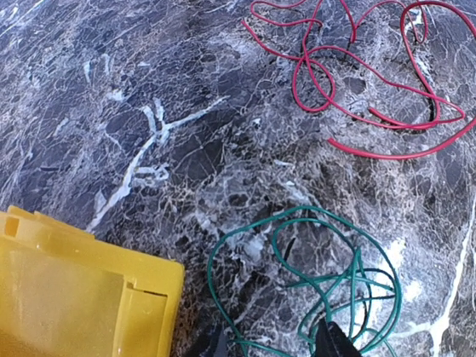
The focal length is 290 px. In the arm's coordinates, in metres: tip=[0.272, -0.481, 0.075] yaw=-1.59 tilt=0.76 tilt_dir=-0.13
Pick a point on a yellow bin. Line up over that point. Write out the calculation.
Yellow bin: pixel (88, 306)
Going straight down, the gripper lands at: (259, 317)
Error right in the picture: about -0.098 m
Error up in the picture: about -0.001 m
Picture right, in the arm's axes = (cos(yaw), sin(yaw)) = (cos(-1.59), sin(-1.59)) = (-0.019, -1.000)
Picture up, in the arm's axes = (-sin(yaw), cos(yaw)) = (1.000, -0.019)
Move = error right * picture right + error up * picture up = -0.098 * (-0.019, -1.000) + (-0.001) * (1.000, -0.019) = (0.001, 0.098) m
New position = tip + move = (0.272, -0.481) + (0.001, 0.098) = (0.273, -0.383) m
Distance to move = sqrt(0.001^2 + 0.098^2) = 0.098 m
Lined up before moving (within 0.02 m)? 0.098 >= 0.02, so no
